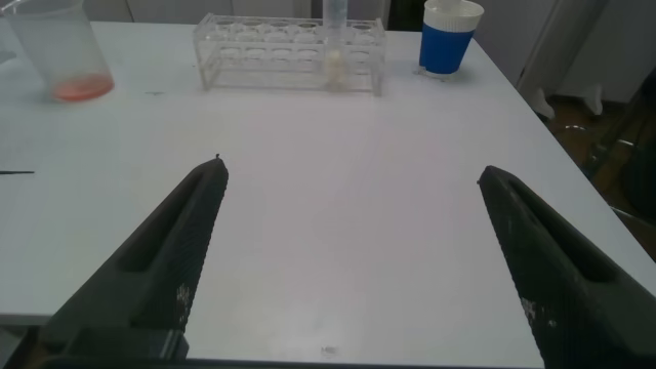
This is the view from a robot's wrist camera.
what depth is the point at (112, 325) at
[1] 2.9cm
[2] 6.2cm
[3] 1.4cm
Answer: [2]
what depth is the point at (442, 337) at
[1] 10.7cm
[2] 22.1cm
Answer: [2]
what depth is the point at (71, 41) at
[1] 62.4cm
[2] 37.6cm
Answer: [2]
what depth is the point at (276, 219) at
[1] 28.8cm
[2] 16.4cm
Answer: [1]
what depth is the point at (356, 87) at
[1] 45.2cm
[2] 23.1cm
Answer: [1]
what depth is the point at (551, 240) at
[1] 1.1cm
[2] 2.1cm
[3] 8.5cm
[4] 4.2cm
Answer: [3]
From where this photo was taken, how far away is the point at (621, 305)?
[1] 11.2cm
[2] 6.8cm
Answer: [2]
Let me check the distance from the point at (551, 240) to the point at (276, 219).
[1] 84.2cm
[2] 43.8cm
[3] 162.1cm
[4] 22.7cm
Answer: [4]
